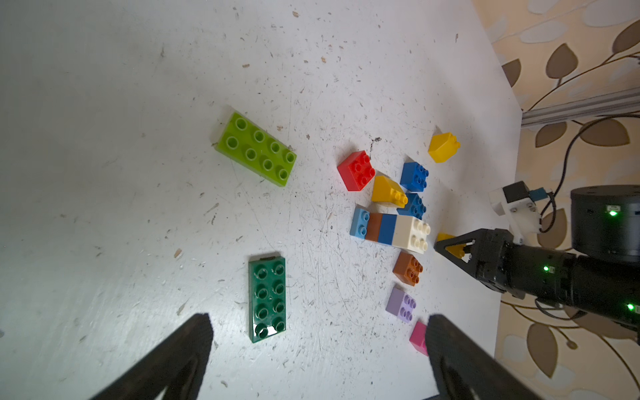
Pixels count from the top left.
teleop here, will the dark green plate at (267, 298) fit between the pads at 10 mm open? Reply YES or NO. NO
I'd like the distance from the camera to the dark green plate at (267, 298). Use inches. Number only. 7.6
